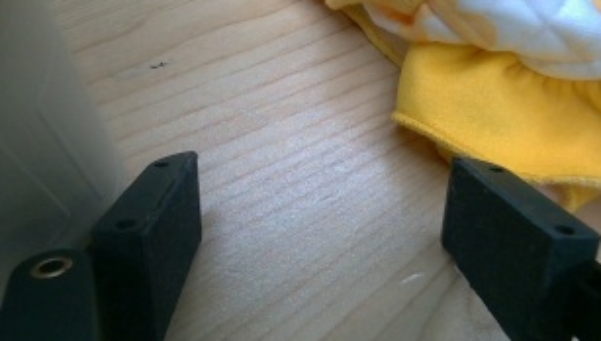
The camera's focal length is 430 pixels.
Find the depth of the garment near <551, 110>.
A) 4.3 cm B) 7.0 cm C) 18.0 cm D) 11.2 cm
D

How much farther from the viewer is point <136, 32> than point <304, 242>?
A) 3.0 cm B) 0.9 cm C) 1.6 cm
A

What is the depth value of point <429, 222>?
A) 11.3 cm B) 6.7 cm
A

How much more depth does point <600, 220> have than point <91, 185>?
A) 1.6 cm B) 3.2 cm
B

